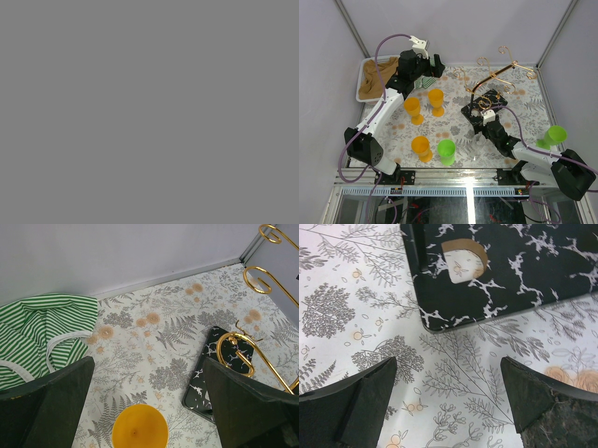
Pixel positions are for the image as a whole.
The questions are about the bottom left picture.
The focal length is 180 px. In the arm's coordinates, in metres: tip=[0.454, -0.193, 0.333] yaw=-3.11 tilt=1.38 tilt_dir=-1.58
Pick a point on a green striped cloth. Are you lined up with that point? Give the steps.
Green striped cloth: at (42, 331)
Where the gripper would land if it went straight down: (123, 410)
Gap right in the image: about -0.213 m
Gap up in the image: about 0.175 m
Image right, in the arm's axes = (cos(yaw), sin(yaw)) = (cos(-3.11), sin(-3.11)) = (-1.000, -0.032)
Image up, in the arm's axes = (-sin(yaw), cos(yaw)) = (0.032, -1.000)
Move = gap right * image right + gap up * image up = -0.213 * (-1.000, -0.032) + 0.175 * (0.032, -1.000) = (0.219, -0.168) m
New position = tip + move = (0.454, -0.193) + (0.219, -0.168) = (0.673, -0.361) m
Length of the move = sqrt(0.219^2 + (-0.168)^2) = 0.276 m
Lined up (within 0.02 m)? 0.276 >= 0.02, so no
